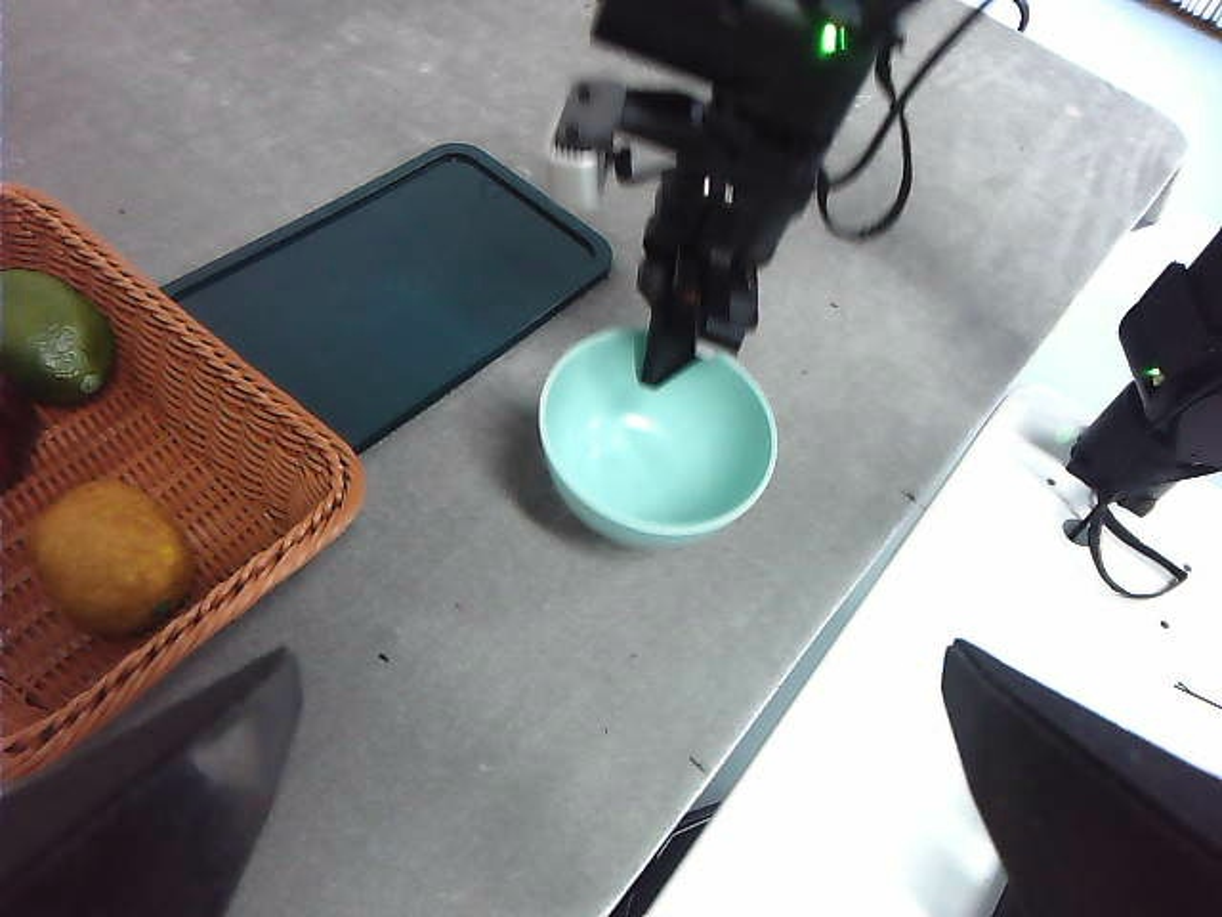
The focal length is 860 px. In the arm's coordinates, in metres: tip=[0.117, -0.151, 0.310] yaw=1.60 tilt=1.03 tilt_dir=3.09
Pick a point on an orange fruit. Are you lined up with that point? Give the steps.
Orange fruit: pixel (111, 554)
Where the gripper would land if lowered vertically: below the picture
Error right in the picture: about -0.189 m
Error up in the picture: about 0.144 m
Picture right, in the arm's axes = (cos(yaw), sin(yaw)) = (cos(1.60), sin(1.60)) = (-0.029, 1.000)
Picture up, in the arm's axes = (-sin(yaw), cos(yaw)) = (-1.000, -0.029)
Move = error right * picture right + error up * picture up = -0.189 * (-0.029, 1.000) + 0.144 * (-1.000, -0.029) = (-0.139, -0.193) m
New position = tip + move = (0.117, -0.151) + (-0.139, -0.193) = (-0.022, -0.344) m
Distance to move = sqrt((-0.139)^2 + (-0.193)^2) = 0.238 m
Lined up (within 0.02 m)? 0.238 >= 0.02, so no
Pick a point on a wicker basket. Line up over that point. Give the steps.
Wicker basket: pixel (212, 449)
Where the gripper would land if lowered vertically: below the picture
Error right in the picture: about -0.178 m
Error up in the picture: about 0.227 m
Picture right, in the arm's axes = (cos(yaw), sin(yaw)) = (cos(1.60), sin(1.60)) = (-0.029, 1.000)
Picture up, in the arm's axes = (-sin(yaw), cos(yaw)) = (-1.000, -0.029)
Move = error right * picture right + error up * picture up = -0.178 * (-0.029, 1.000) + 0.227 * (-1.000, -0.029) = (-0.222, -0.185) m
New position = tip + move = (0.117, -0.151) + (-0.222, -0.185) = (-0.105, -0.336) m
Distance to move = sqrt((-0.222)^2 + (-0.185)^2) = 0.289 m
Lined up already (within 0.02 m)? 0.289 >= 0.02, so no
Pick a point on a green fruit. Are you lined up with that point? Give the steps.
Green fruit: pixel (48, 335)
Where the gripper would land if lowered vertically: below the picture
Error right in the picture: about -0.252 m
Error up in the picture: about 0.255 m
Picture right, in the arm's axes = (cos(yaw), sin(yaw)) = (cos(1.60), sin(1.60)) = (-0.029, 1.000)
Picture up, in the arm's axes = (-sin(yaw), cos(yaw)) = (-1.000, -0.029)
Move = error right * picture right + error up * picture up = -0.252 * (-0.029, 1.000) + 0.255 * (-1.000, -0.029) = (-0.248, -0.259) m
New position = tip + move = (0.117, -0.151) + (-0.248, -0.259) = (-0.131, -0.410) m
Distance to move = sqrt((-0.248)^2 + (-0.259)^2) = 0.359 m
Lined up (within 0.02 m)? 0.359 >= 0.02, so no
